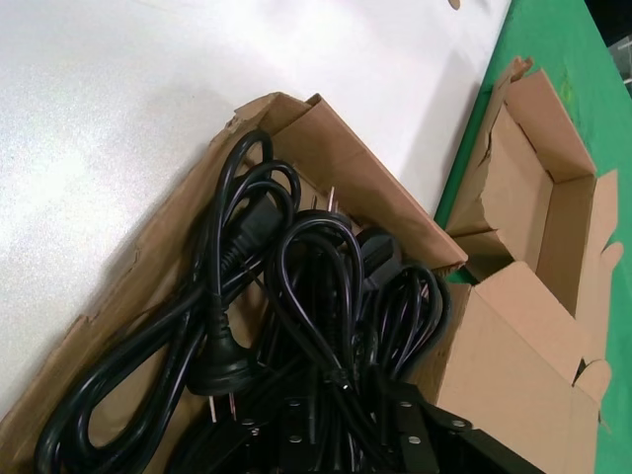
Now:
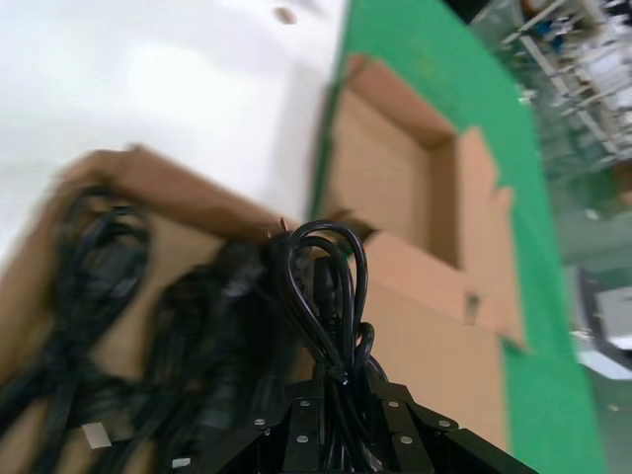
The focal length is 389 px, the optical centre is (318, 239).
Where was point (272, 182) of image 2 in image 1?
[408, 174]
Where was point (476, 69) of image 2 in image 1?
[613, 107]
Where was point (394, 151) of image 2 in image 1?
[524, 174]
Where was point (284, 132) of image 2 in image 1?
[429, 125]
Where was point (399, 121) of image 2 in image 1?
[536, 144]
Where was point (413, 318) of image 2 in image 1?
[525, 365]
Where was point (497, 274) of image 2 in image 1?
[592, 334]
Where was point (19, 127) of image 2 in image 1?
[193, 48]
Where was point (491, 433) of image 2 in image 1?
out of view
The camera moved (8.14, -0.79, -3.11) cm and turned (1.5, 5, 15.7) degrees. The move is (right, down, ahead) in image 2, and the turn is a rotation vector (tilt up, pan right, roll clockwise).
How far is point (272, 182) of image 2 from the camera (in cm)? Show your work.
Same point in image 1: (408, 174)
Lens distortion: small
Corrected for the turn = (408, 174) rotated by (-1.5, -5, -15.7) degrees = (354, 168)
Shift in x = 354 - 272 = 82 px
Pixels from centre = 354 - 318 = 36 px
Depth = (focal length * move right - pixels from centre * move ahead) / shift = (389 * 8.14 - 36 * (-3.11)) / 82 = (3166.46 - (-111.96)) / 82 = 3278.42 / 82 = 40.0 cm
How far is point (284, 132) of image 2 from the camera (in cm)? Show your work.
Same point in image 1: (429, 125)
Lens distortion: small
Corrected for the turn = (429, 125) rotated by (-1.5, -5, -15.7) degrees = (360, 117)
Shift in x = 360 - 284 = 76 px
Pixels from centre = 360 - 318 = 42 px
Depth = (focal length * move right - pixels from centre * move ahead) / shift = (389 * 8.14 - 42 * (-3.11)) / 76 = (3166.46 - (-130.62)) / 76 = 3297.08 / 76 = 43.4 cm
